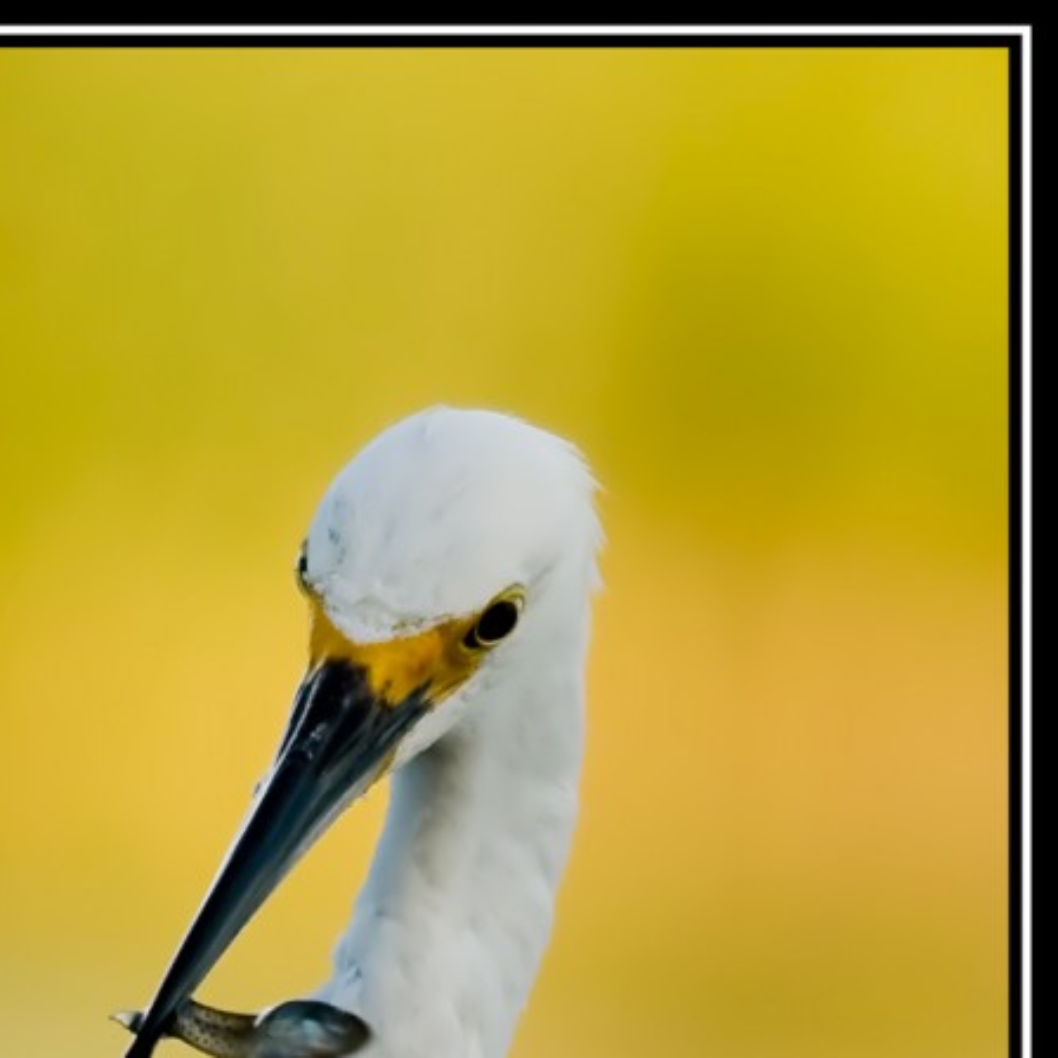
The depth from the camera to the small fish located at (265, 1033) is 49.9 centimetres.
